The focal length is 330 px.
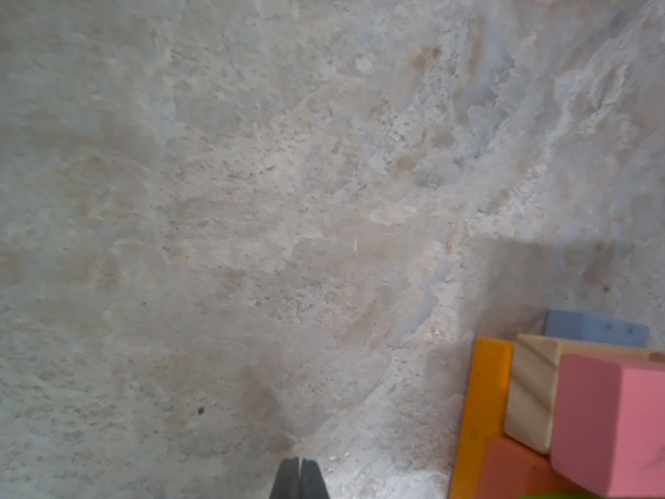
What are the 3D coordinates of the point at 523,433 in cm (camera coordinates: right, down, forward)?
(5.5, 5.1, 9.9)

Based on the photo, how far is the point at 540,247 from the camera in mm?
134

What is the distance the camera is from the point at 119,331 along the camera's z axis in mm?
85

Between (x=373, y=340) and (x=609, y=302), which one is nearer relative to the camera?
(x=373, y=340)

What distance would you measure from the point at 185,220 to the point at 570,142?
0.14m

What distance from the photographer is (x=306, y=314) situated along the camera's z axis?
0.338 ft

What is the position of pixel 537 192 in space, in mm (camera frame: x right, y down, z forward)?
(74, -18, 135)

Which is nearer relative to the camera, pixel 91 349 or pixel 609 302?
pixel 91 349

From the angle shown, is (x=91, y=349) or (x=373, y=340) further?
(x=373, y=340)

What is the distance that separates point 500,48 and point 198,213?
118 millimetres

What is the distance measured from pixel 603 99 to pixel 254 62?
5.25 inches

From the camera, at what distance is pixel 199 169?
0.10 m

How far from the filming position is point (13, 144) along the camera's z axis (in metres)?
0.08

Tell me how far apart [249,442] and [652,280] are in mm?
170

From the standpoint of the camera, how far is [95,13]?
3.50 inches

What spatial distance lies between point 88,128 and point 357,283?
3.45 inches

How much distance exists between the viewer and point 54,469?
0.08 m

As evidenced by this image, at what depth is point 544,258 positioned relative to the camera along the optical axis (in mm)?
134

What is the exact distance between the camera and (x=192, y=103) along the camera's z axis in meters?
0.10

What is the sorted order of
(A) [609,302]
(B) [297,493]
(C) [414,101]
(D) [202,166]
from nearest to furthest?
1. (B) [297,493]
2. (D) [202,166]
3. (C) [414,101]
4. (A) [609,302]

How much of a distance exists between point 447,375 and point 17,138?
0.475 ft

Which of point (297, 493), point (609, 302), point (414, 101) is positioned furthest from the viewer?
point (609, 302)

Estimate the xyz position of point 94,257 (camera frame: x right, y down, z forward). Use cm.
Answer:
(-6.5, 0.2, 8.4)
